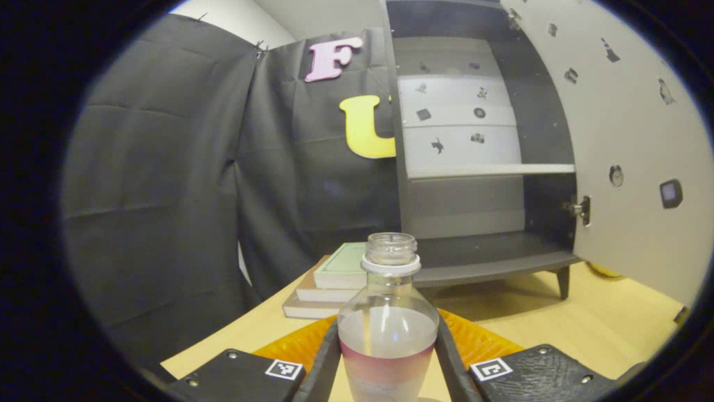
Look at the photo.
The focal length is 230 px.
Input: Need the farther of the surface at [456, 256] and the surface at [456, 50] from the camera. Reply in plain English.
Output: It's the surface at [456, 50].
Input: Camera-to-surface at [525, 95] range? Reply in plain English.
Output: 441 millimeters or so.
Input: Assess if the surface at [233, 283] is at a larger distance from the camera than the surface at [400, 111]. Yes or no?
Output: yes
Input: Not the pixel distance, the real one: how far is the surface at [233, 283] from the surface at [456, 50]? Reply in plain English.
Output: Estimated: 1399 millimeters.
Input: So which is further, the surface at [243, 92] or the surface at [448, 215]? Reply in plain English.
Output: The surface at [243, 92] is further.
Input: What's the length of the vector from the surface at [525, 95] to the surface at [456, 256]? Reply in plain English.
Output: Approximately 571 millimeters.
